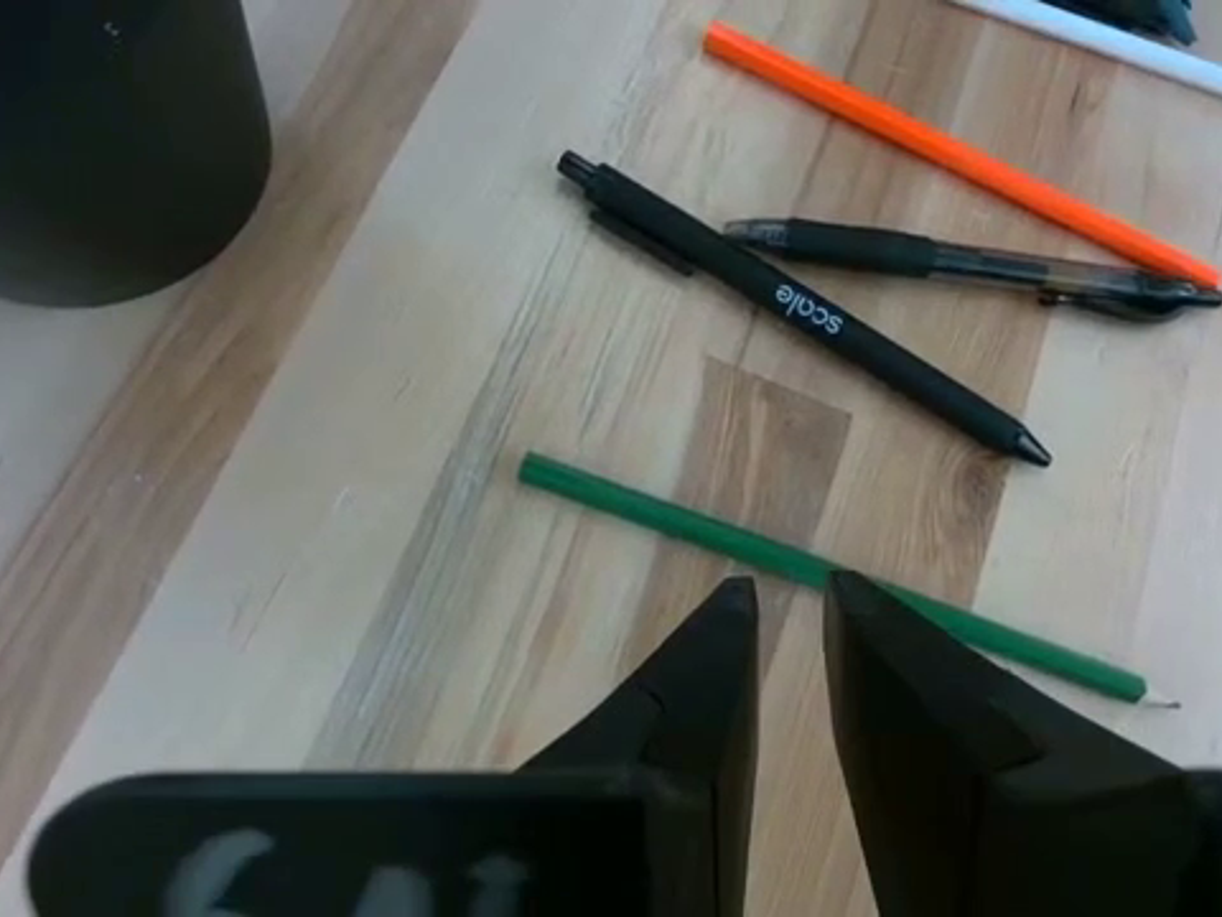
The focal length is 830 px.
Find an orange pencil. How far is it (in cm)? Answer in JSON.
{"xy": [836, 98], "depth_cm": 22.7}
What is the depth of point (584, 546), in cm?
19.4
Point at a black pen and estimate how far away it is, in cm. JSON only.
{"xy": [632, 212], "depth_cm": 20.7}
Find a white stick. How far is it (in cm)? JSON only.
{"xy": [1118, 42], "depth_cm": 25.0}
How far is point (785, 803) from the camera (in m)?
0.189
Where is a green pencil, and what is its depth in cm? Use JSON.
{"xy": [553, 475], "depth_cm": 19.4}
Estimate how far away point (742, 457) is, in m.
0.205
